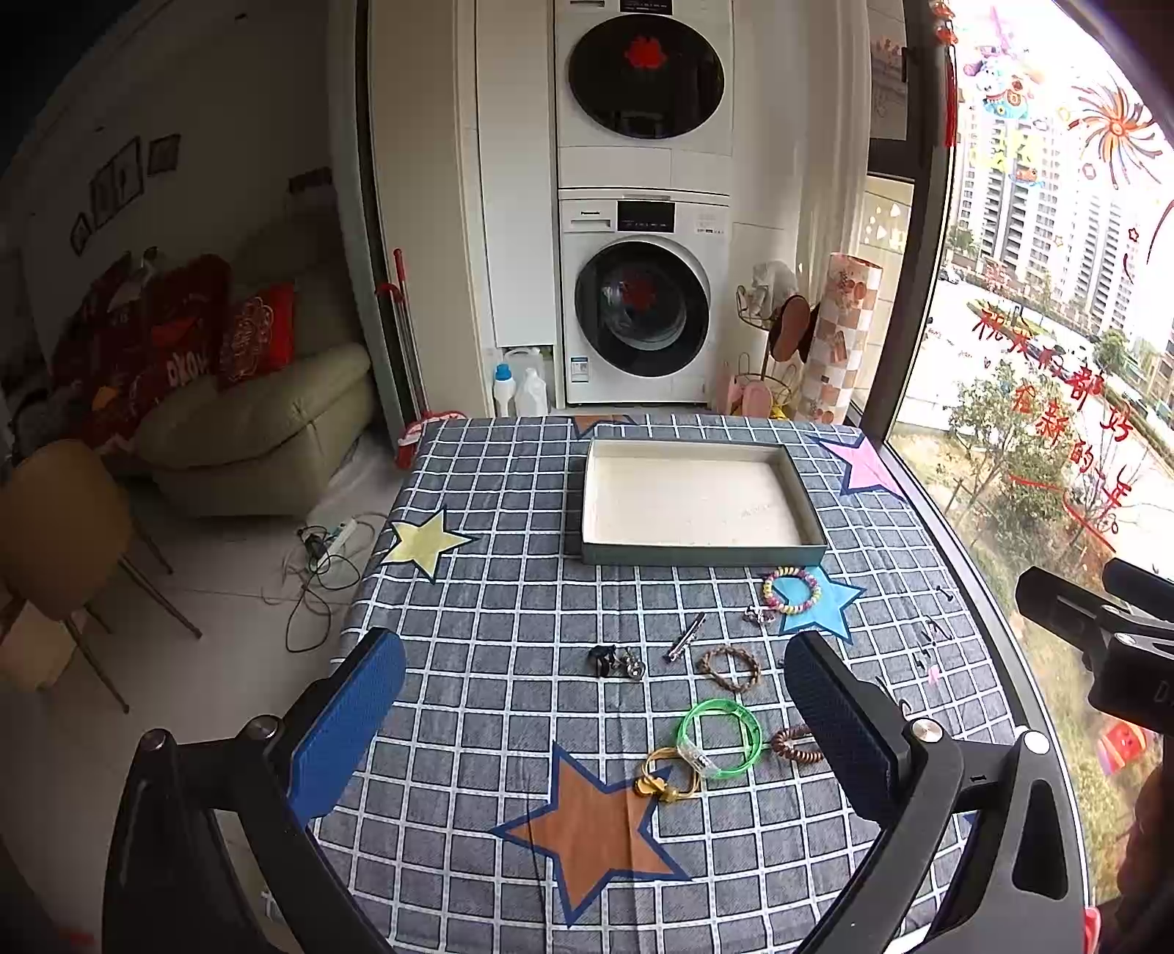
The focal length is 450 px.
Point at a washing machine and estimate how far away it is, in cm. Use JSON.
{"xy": [646, 263], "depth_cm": 135.0}
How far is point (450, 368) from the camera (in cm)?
136.0
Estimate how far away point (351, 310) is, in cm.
131.6
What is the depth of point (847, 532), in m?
0.54
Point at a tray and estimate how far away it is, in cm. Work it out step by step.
Position in the image: (658, 501)
Opposite edges: (584, 501), (812, 505)
Span in pixels = √((812 − 584)² + (505 − 501)²) = 228 px
True span ≈ 30.5 cm
Distance = focal length × true span / span in pixels = 450 × 30.5 / 228 = 60.2 cm
